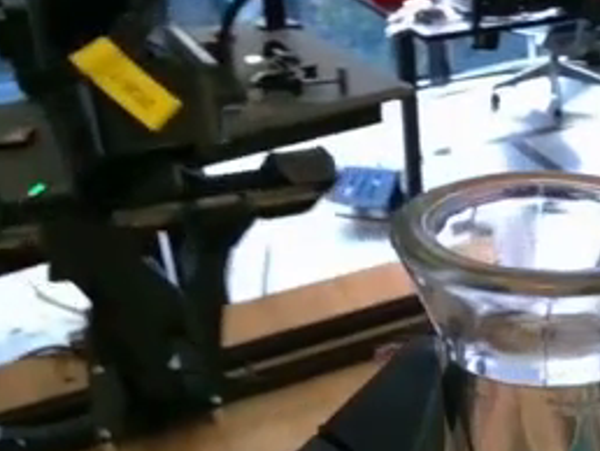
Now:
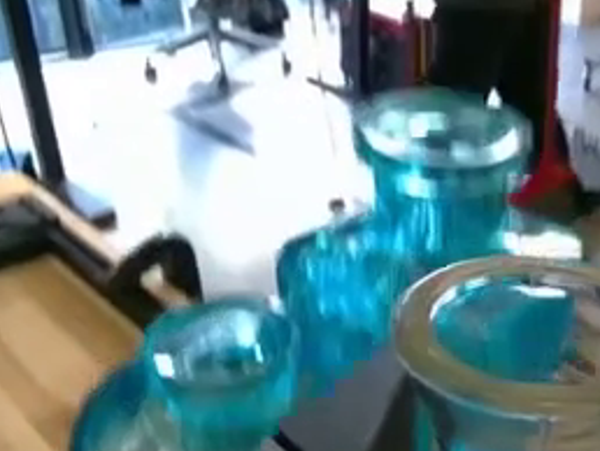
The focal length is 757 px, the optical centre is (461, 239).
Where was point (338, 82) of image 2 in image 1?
out of view
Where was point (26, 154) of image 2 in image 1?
[397, 174]
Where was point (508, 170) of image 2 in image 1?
moved
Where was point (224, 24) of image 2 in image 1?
[563, 58]
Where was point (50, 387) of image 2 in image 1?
hidden
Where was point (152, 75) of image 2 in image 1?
[496, 102]
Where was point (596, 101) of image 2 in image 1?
out of view
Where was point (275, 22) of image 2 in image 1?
out of view
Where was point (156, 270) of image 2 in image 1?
hidden
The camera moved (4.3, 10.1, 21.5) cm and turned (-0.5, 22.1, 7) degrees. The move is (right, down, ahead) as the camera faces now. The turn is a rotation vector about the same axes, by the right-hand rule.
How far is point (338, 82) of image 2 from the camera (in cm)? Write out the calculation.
Match in image 1: out of view, so can't triangulate
Estimated depth: about 354.3 cm
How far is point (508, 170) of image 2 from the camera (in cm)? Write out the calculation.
Match in image 1: it moved, so can't triangulate
Estimated depth: about 18.2 cm
